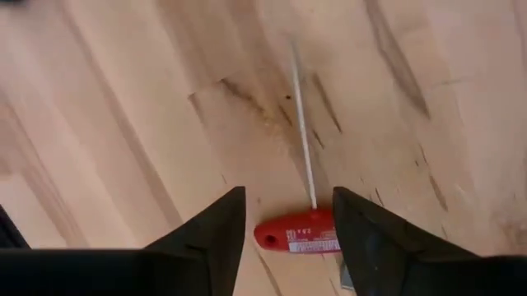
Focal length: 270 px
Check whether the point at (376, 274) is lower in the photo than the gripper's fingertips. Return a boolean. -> True
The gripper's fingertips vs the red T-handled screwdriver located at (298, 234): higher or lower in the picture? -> Higher
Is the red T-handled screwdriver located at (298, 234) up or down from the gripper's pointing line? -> Down
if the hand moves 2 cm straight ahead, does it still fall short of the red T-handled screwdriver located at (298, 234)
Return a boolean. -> True
